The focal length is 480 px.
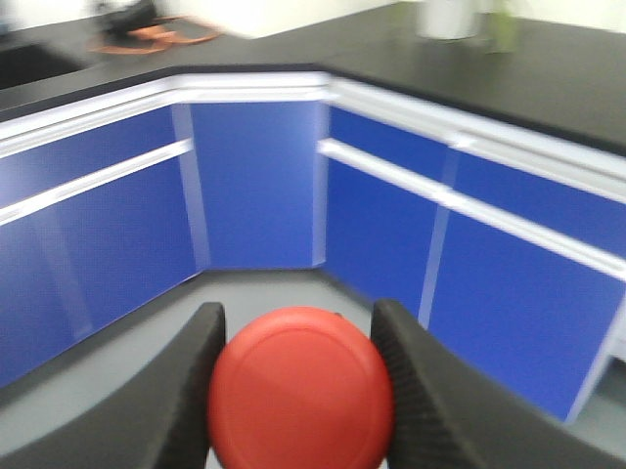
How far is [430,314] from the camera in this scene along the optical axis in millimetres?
1294

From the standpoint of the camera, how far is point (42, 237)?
1.180 meters

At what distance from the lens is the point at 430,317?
51.16 inches

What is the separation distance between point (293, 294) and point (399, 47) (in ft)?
2.698

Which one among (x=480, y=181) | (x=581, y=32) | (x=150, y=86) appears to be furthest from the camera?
(x=581, y=32)

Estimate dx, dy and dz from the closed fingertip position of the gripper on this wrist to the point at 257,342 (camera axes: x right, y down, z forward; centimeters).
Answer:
(-0.9, -0.4, -2.3)

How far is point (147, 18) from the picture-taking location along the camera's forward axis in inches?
58.68

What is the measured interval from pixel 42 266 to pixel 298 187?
70.1cm

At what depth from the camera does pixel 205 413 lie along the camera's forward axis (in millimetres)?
94

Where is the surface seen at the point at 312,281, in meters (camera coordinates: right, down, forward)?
(0.035, 0.233, 1.637)

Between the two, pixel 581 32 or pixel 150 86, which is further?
pixel 581 32

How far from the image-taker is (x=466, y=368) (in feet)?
0.289

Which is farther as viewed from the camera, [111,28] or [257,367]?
[111,28]

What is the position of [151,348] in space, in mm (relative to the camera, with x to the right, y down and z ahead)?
(-442, 395, 1422)

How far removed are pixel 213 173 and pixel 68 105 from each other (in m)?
0.432

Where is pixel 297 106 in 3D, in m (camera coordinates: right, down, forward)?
(-0.012, -0.287, 1.286)

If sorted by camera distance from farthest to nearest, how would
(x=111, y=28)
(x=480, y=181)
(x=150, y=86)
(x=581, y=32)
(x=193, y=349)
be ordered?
(x=111, y=28) > (x=581, y=32) > (x=150, y=86) > (x=480, y=181) > (x=193, y=349)

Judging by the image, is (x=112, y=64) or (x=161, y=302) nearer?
(x=112, y=64)

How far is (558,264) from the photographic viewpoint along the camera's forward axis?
96.1cm

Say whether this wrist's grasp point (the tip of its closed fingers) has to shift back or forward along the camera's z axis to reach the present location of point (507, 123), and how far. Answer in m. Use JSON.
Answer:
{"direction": "forward", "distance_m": 0.793}

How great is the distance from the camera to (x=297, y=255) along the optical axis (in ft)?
5.142

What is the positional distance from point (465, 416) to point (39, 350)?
146.8cm

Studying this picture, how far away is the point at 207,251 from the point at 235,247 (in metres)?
0.093

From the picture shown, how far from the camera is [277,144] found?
1.351 metres

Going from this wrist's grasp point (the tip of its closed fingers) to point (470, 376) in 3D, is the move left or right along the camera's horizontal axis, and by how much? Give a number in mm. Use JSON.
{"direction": "right", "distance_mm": 29}

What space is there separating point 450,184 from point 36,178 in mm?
938

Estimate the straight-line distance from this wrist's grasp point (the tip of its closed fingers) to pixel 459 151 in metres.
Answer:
0.980
